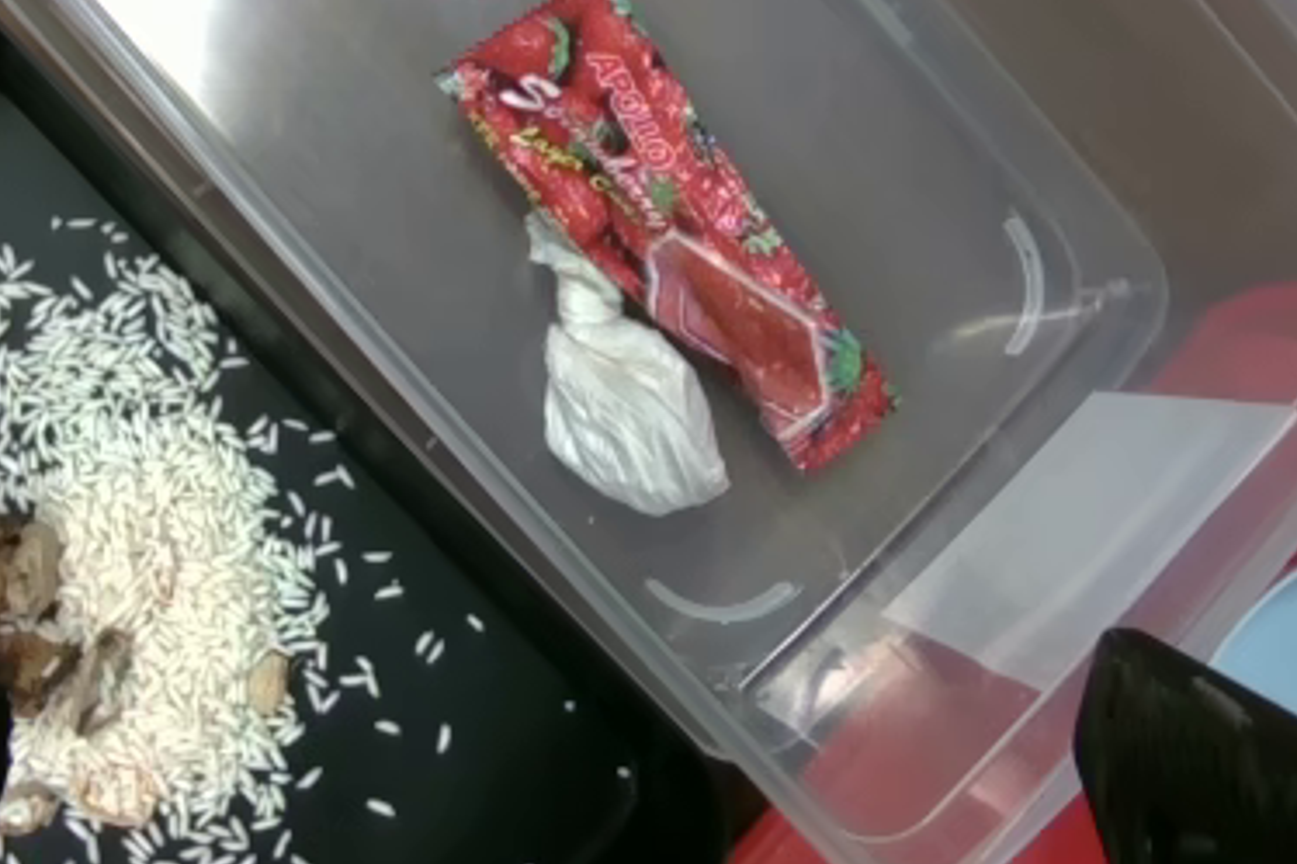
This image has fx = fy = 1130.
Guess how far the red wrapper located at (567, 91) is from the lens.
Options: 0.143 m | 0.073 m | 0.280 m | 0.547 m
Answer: 0.280 m
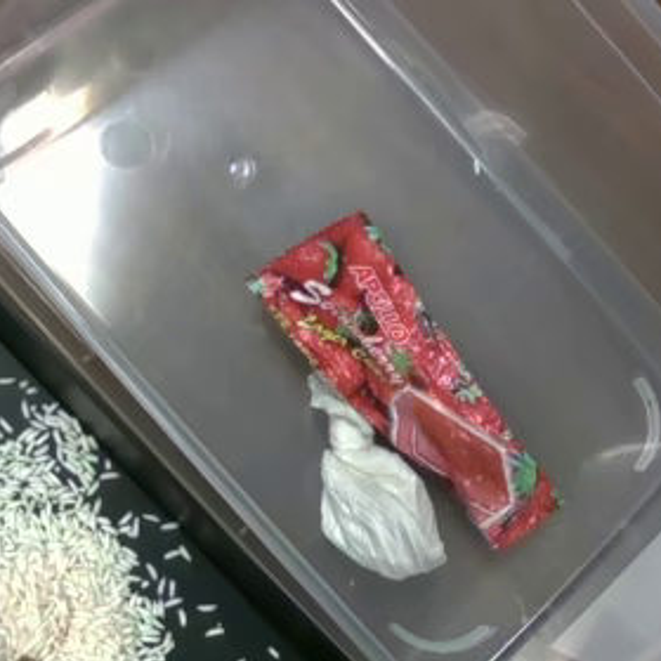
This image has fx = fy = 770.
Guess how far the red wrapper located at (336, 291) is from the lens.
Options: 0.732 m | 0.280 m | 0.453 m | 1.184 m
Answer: 0.280 m
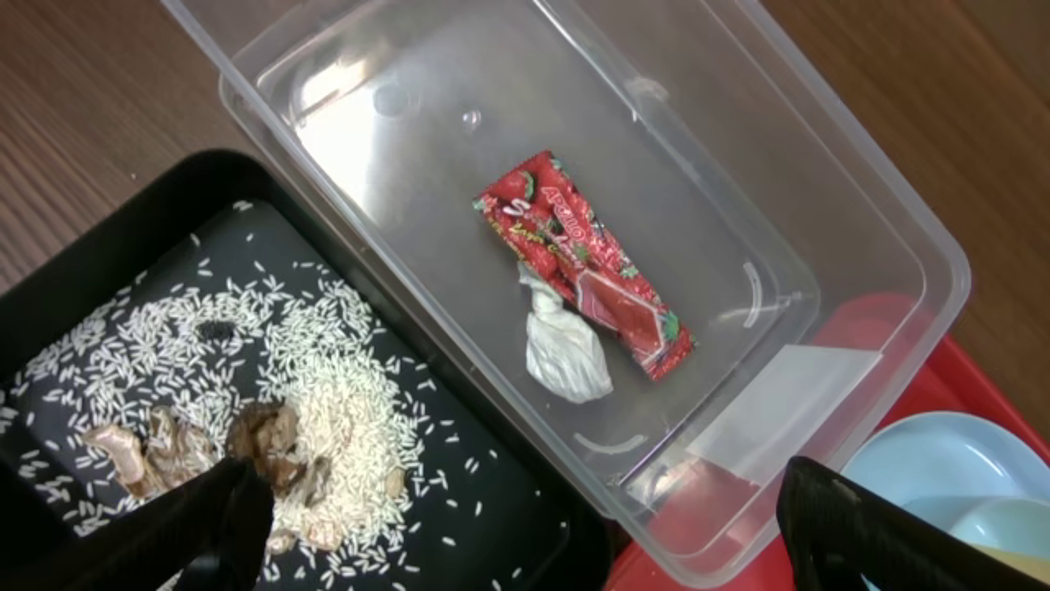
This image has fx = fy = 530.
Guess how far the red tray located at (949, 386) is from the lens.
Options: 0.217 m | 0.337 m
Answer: 0.337 m
